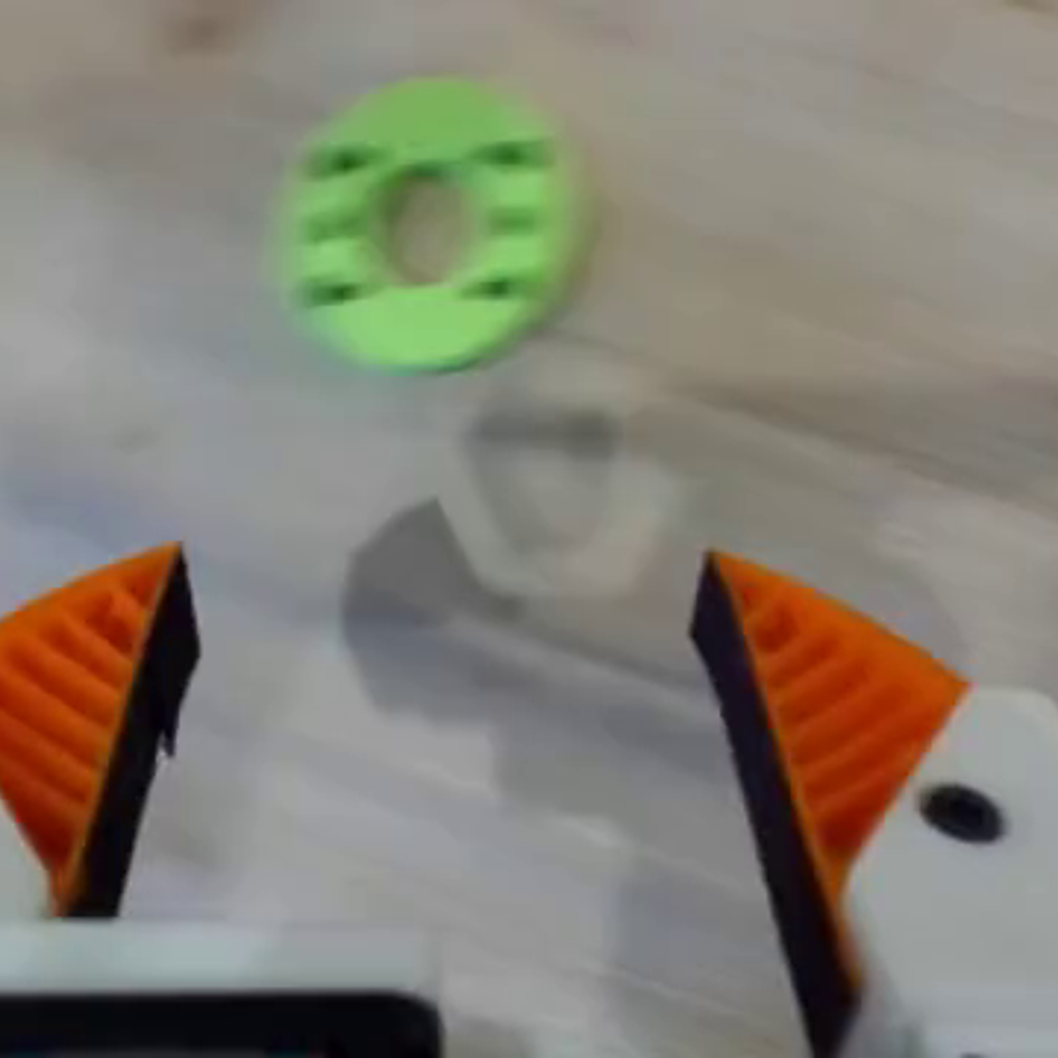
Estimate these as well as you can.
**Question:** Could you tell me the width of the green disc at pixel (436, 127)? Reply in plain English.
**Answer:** I'd estimate 9.2 centimeters.

